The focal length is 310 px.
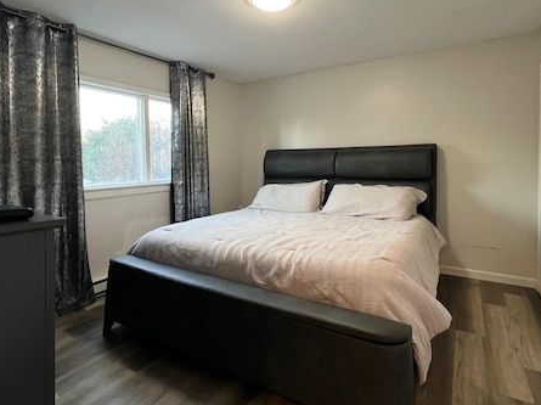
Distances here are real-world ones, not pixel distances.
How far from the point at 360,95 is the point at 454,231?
5.78 ft

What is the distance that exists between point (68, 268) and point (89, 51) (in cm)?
190

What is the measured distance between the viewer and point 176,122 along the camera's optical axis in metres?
3.48

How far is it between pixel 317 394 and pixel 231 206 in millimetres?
3235

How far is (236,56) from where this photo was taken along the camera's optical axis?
128 inches

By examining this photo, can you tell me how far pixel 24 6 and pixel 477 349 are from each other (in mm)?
3891

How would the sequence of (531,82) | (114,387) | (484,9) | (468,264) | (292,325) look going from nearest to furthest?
1. (292,325)
2. (114,387)
3. (484,9)
4. (531,82)
5. (468,264)

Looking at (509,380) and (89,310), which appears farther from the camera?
(89,310)

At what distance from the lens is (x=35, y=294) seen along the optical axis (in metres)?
0.87

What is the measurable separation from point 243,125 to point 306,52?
164 centimetres

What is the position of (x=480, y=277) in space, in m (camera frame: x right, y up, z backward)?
(2.05, -0.71, -3.10)

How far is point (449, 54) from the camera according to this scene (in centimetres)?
298

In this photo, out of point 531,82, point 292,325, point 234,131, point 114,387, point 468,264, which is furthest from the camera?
point 234,131

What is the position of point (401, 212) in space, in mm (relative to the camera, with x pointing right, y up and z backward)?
(1147, -68, -2734)

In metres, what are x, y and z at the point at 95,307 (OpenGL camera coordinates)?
(-1.49, -0.87, -2.82)

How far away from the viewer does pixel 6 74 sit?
2245mm

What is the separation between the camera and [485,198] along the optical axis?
300 cm

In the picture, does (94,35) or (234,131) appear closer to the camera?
(94,35)

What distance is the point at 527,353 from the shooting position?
198cm

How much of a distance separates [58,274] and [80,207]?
0.54 metres

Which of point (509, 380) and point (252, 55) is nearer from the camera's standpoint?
point (509, 380)

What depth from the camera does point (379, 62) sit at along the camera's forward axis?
334cm

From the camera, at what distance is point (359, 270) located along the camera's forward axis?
1.54 m
